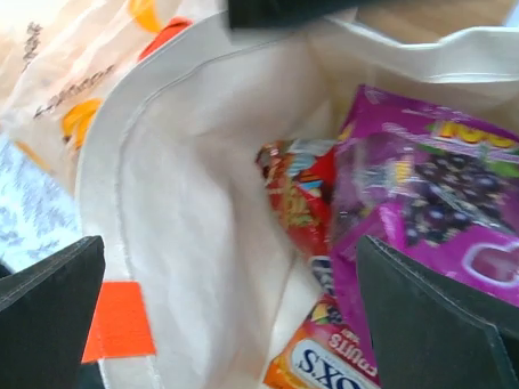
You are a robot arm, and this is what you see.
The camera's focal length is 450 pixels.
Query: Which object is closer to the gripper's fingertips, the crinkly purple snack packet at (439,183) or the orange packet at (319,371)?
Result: the crinkly purple snack packet
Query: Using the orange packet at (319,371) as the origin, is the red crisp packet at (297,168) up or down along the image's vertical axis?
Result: up
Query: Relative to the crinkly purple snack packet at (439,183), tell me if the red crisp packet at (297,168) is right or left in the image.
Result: left
